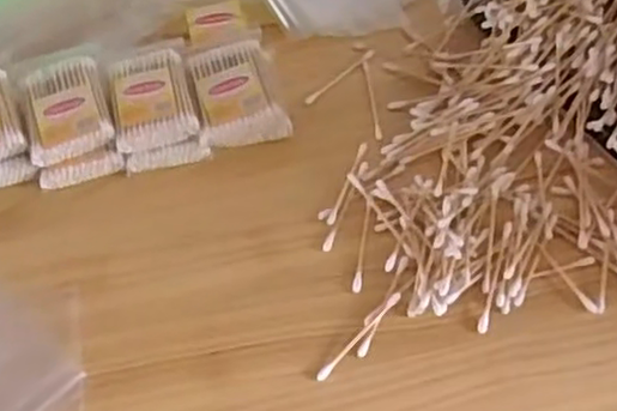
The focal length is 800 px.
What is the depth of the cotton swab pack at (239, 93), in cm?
56.4
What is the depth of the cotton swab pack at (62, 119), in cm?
54.9
